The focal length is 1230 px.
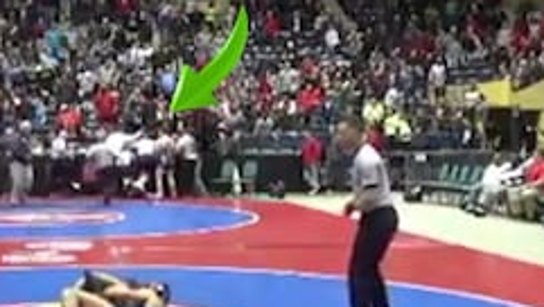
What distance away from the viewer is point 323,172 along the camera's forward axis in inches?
980

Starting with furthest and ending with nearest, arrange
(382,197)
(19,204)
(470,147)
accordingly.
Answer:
(470,147) > (19,204) > (382,197)

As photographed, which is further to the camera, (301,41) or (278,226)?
(301,41)

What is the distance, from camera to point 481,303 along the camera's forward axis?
10186mm

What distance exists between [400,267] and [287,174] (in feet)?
40.2

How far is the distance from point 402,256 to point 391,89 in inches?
610

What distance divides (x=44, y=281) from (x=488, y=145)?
16647 mm

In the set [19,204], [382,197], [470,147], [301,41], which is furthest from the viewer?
[301,41]

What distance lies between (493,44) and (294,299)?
2401 centimetres

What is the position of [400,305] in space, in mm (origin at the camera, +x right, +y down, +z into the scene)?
(1024, 1220, 9995)

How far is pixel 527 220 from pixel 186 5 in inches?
617

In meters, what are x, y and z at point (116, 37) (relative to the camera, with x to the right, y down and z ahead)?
(-3.80, -2.84, 29.74)

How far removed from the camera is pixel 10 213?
18815mm

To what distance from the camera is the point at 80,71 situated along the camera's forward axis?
27.6 m

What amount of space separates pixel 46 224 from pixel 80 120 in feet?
26.9

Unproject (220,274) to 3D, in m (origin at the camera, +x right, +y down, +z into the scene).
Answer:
(-0.50, 1.15, 11.77)

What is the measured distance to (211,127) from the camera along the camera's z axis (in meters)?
25.0

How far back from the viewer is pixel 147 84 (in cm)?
2697

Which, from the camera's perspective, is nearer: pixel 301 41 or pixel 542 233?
pixel 542 233

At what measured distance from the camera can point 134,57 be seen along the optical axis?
2830 cm

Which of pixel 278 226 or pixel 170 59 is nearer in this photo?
pixel 278 226

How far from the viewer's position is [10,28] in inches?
1162

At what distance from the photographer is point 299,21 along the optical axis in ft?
109
